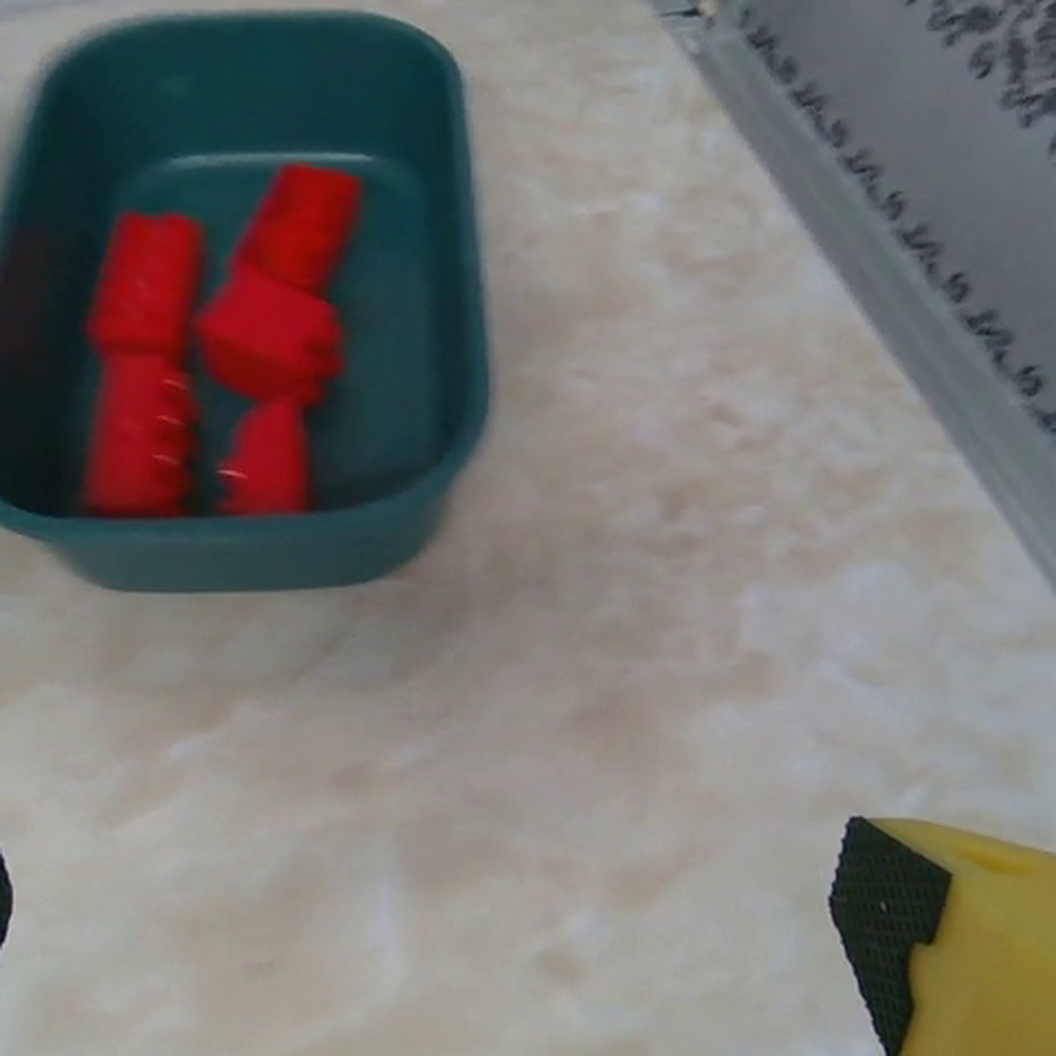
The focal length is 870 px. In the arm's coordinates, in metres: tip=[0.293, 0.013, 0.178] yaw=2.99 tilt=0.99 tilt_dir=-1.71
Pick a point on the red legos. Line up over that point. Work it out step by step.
Red legos: at (207, 331)
Spot straight below the gripper: (432, 976)
Error right in the image ≈ -0.075 m
Error up in the image ≈ 0.202 m
Image right, in the arm's axes = (cos(yaw), sin(yaw)) = (cos(2.99), sin(2.99)) = (-0.989, 0.151)
Image up, in the arm's axes = (-sin(yaw), cos(yaw)) = (-0.151, -0.989)
Move = error right · image right + error up · image up = -0.075 · (-0.989, 0.151) + 0.202 · (-0.151, -0.989) = (0.044, -0.211) m
New position = tip + move = (0.293, 0.013) + (0.044, -0.211) = (0.337, -0.198) m
Distance to move = √(0.044² + (-0.211)²) = 0.216 m
Lined up already (within 0.02 m)? 0.216 ≥ 0.02, so no
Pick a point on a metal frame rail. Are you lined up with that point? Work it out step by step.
Metal frame rail: at (918, 313)
Spot straight below the gripper: (432, 976)
Error right in the image ≈ 0.231 m
Error up in the image ≈ 0.274 m
Image right, in the arm's axes = (cos(yaw), sin(yaw)) = (cos(2.99), sin(2.99)) = (-0.989, 0.151)
Image up, in the arm's axes = (-sin(yaw), cos(yaw)) = (-0.151, -0.989)
Move = error right · image right + error up · image up = 0.231 · (-0.989, 0.151) + 0.274 · (-0.151, -0.989) = (-0.270, -0.236) m
New position = tip + move = (0.293, 0.013) + (-0.270, -0.236) = (0.023, -0.223) m
Distance to move = √((-0.270)² + (-0.236)²) = 0.359 m
Lined up (within 0.02 m)? 0.359 ≥ 0.02, so no
